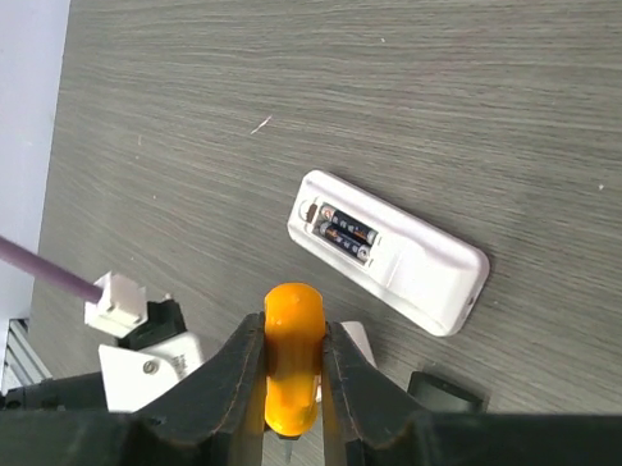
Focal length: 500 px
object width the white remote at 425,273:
4.8 centimetres
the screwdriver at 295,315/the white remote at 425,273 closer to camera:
The screwdriver
